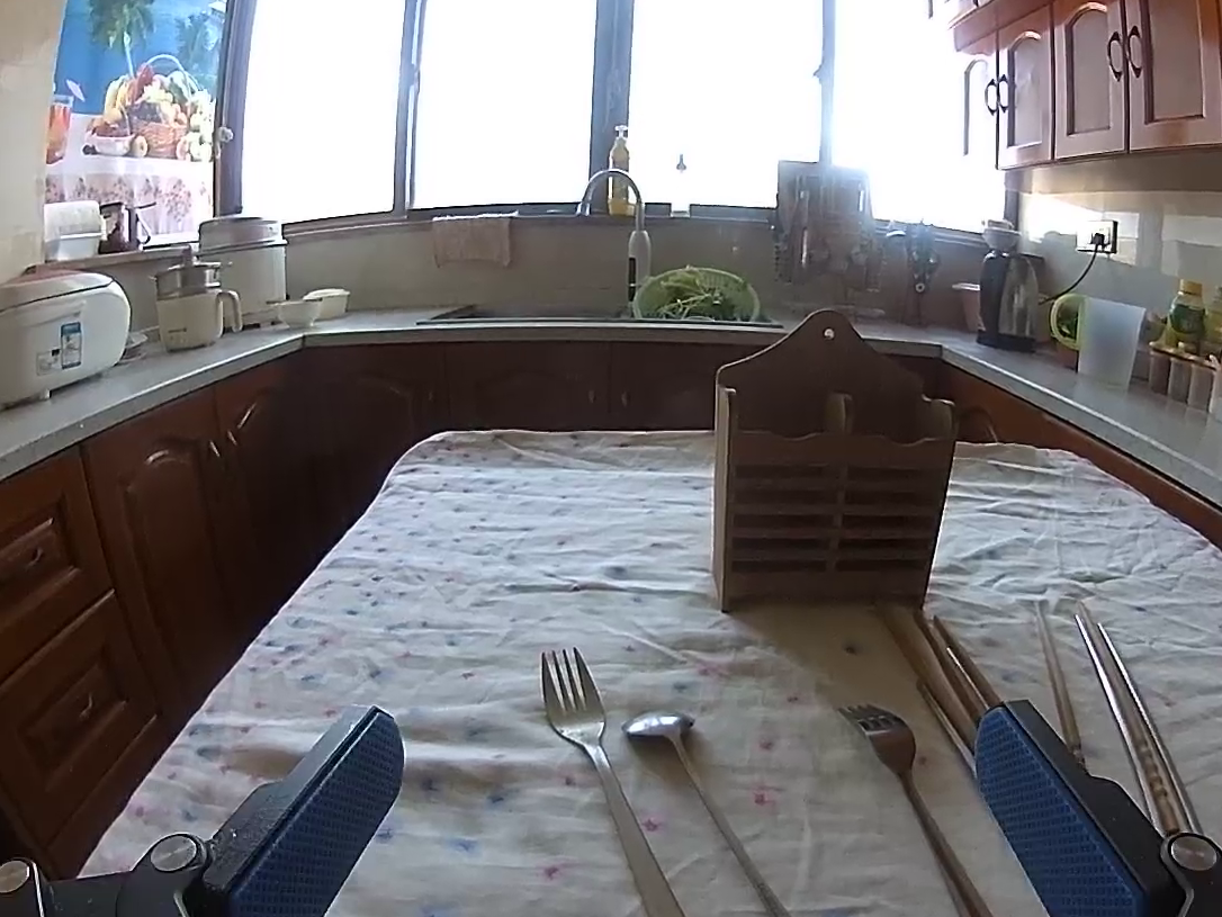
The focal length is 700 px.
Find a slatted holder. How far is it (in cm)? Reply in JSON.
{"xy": [833, 446], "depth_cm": 40.6}
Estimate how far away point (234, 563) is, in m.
1.142
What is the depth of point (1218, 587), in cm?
45.9
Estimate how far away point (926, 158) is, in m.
1.935
